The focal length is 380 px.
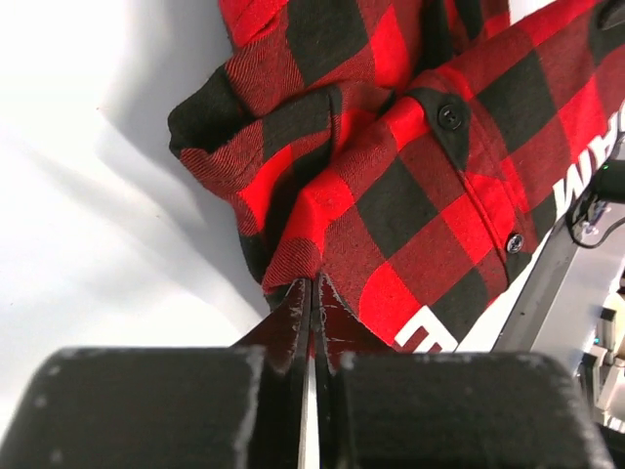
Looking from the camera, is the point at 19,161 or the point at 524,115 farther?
the point at 524,115

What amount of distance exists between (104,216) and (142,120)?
0.04 metres

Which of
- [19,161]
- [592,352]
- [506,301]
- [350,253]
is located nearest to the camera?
[19,161]

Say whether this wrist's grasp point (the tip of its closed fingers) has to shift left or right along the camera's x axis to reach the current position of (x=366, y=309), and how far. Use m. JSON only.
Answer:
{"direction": "right", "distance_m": 0.026}

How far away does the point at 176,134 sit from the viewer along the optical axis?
0.13 m

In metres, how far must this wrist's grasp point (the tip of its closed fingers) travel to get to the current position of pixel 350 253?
0.03

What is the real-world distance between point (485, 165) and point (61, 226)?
0.636 feet

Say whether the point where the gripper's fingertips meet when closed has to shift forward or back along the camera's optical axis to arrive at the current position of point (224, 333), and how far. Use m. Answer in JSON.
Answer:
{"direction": "forward", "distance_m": 0.032}

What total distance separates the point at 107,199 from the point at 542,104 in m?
0.22

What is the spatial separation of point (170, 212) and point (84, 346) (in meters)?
0.06

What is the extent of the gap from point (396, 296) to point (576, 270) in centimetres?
57.2

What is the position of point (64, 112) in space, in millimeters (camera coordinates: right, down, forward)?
(-81, -38, 124)

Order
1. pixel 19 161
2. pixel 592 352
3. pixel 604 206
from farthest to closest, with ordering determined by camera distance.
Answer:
pixel 592 352
pixel 604 206
pixel 19 161

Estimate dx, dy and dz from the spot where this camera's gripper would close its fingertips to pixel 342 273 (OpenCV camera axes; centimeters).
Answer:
(1.4, 0.1, 2.3)

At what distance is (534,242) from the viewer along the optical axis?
0.23m

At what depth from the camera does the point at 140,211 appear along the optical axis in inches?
5.74

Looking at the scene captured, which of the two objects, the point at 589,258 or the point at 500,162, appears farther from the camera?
the point at 589,258

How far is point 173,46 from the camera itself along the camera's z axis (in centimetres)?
14.3

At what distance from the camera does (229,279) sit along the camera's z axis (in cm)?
17.9

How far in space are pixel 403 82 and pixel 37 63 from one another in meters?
0.16

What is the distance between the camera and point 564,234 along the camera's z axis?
0.53 meters

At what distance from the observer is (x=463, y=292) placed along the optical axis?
0.21m

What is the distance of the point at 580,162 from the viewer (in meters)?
0.23

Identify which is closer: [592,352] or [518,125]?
[518,125]

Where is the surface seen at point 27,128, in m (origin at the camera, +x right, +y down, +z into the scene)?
(-0.089, -0.032, 0.119)

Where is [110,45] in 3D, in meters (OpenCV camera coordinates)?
(-0.069, -0.062, 0.129)

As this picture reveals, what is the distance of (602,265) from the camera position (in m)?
0.75
